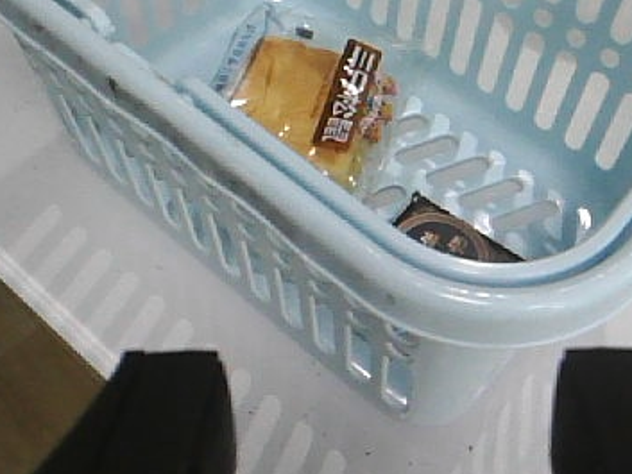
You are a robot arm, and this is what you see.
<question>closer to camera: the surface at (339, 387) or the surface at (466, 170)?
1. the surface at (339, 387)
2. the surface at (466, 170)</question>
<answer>1</answer>
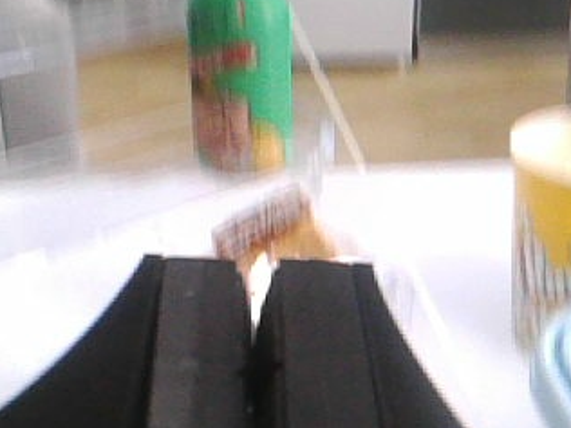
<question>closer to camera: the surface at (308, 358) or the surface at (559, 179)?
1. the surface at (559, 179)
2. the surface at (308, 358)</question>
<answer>2</answer>
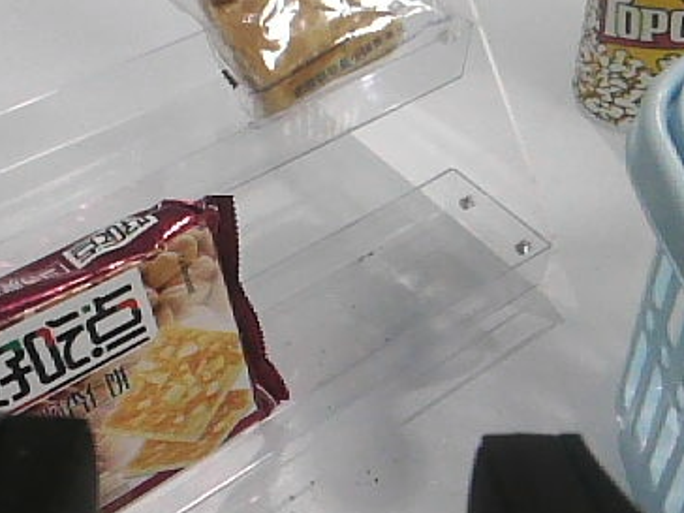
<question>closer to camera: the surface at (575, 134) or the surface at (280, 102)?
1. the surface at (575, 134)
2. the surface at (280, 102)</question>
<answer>2</answer>
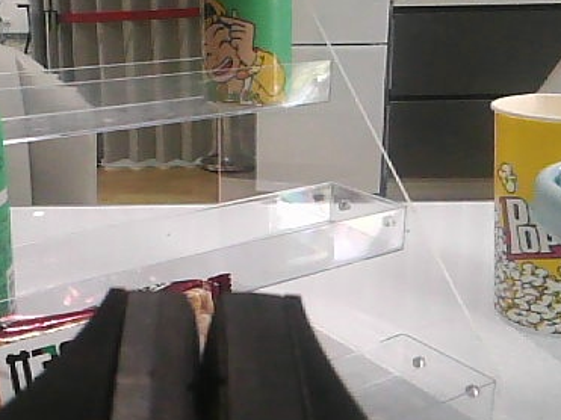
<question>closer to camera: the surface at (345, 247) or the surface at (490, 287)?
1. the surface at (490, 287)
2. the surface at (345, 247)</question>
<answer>2</answer>
